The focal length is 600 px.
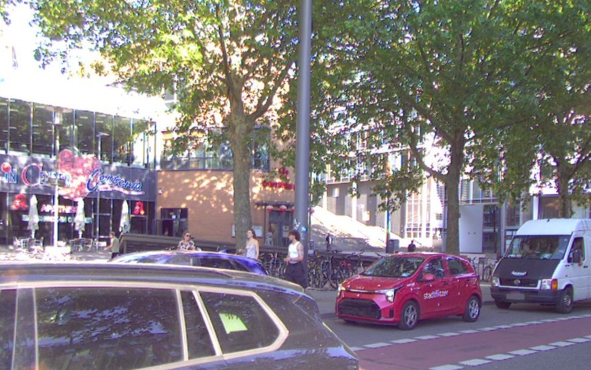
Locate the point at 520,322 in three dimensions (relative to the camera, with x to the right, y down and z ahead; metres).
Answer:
(4.69, 2.79, 12.76)

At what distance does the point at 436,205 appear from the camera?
73502 millimetres

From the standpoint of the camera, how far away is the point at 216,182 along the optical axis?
4496cm

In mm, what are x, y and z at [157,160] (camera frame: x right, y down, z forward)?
(-10807, -1852, 46239)

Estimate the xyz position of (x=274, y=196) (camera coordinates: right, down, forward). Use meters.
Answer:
(-1.69, 0.87, 45.76)

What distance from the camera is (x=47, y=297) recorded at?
2.16 metres

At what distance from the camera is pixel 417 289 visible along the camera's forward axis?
1180 centimetres

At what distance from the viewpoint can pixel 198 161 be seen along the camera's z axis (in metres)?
45.6

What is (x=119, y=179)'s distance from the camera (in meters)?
43.9

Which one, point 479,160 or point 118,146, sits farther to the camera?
point 118,146

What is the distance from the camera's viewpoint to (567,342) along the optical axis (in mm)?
10081

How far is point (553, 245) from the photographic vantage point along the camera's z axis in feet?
57.0

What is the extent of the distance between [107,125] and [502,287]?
39.7 meters

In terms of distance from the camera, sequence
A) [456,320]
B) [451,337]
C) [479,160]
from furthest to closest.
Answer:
1. [479,160]
2. [456,320]
3. [451,337]

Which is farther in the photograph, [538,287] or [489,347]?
[538,287]

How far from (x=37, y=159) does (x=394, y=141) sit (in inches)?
950

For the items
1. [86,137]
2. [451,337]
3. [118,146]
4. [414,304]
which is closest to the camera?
[451,337]

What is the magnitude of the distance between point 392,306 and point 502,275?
6.37 m

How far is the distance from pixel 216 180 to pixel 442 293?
111ft

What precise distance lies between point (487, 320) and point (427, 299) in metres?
1.85

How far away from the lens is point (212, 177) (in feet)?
148

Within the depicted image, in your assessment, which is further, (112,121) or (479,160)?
(112,121)

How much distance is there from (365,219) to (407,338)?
231 feet
